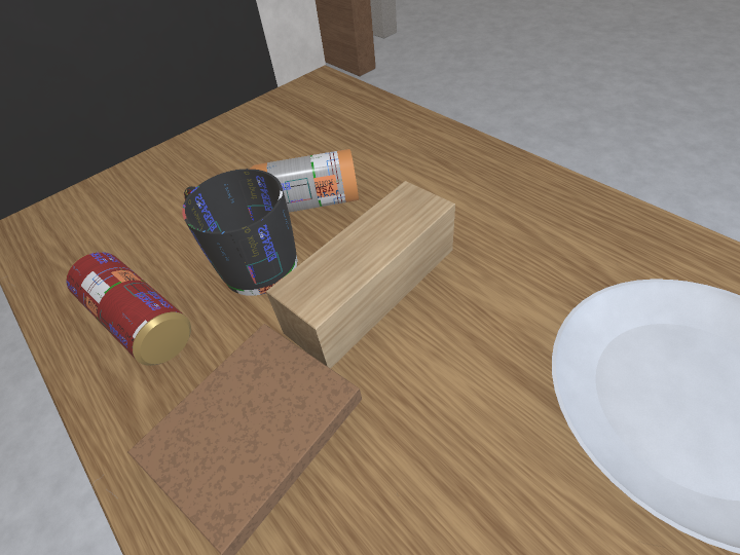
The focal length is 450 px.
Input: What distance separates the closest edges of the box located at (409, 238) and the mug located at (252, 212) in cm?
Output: 4.1
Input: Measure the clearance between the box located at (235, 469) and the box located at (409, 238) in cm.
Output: 0.4
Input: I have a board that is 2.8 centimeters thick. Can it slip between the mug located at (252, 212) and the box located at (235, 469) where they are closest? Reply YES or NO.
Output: YES
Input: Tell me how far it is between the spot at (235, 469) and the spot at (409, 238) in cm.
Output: 22.6
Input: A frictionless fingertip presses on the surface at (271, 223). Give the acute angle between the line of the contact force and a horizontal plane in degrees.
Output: 1
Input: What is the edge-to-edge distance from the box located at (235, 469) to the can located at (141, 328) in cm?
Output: 5.2
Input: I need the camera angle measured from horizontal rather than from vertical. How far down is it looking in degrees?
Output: 49
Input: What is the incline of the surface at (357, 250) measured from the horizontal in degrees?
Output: 0
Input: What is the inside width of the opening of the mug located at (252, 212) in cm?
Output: 8.7
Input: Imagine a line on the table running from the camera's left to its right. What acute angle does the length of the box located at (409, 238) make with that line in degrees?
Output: 48
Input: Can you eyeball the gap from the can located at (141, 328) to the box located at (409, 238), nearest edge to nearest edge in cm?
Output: 8.0
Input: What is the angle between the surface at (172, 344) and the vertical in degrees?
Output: 0
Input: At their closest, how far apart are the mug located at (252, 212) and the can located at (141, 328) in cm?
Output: 5.1
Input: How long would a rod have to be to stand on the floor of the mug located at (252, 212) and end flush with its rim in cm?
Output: 8.5
